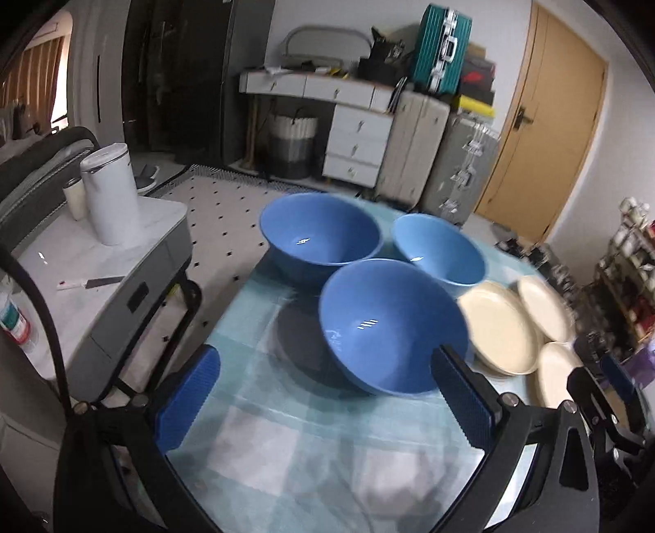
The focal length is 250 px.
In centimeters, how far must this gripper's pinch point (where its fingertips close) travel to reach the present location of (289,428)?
15.8

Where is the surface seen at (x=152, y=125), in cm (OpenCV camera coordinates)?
(-139.8, -118.4, 142.6)

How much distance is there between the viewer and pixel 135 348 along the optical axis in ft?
1.99

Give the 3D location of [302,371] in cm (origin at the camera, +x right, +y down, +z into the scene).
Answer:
(-2.6, 11.3, 27.1)

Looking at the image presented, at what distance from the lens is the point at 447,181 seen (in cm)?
129.0

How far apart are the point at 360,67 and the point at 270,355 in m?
1.49

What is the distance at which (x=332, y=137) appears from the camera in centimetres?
131.0

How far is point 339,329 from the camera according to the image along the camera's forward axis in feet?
0.93

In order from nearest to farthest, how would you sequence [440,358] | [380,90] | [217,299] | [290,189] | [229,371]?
[440,358] → [229,371] → [217,299] → [380,90] → [290,189]

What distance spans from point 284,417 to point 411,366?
0.506ft

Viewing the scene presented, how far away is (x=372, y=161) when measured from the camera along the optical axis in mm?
1358

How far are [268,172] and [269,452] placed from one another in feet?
5.29

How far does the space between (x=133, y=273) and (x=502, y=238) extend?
87.25 inches

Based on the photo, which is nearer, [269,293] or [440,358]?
[440,358]

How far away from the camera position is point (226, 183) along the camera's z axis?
4.621 ft

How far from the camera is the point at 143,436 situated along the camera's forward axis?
0.04 metres

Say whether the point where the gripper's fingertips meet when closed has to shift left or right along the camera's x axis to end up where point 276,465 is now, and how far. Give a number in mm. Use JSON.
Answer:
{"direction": "left", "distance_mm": 47}

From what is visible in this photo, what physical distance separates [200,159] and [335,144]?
0.98 meters

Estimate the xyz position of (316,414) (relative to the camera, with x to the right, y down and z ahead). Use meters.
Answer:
(-0.009, 0.149, 0.235)

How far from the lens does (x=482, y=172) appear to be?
46.85 inches

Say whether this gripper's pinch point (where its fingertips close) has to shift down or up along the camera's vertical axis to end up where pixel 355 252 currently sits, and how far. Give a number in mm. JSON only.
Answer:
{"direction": "up", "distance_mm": 64}

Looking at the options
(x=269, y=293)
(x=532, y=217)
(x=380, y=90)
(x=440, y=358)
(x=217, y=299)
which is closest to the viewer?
(x=440, y=358)

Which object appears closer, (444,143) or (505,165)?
(444,143)

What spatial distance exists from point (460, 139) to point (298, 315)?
1.36 meters

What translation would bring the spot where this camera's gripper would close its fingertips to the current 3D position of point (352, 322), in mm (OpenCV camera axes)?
(33, 27, 169)

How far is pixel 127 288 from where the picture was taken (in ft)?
1.22

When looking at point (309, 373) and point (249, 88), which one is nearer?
point (309, 373)
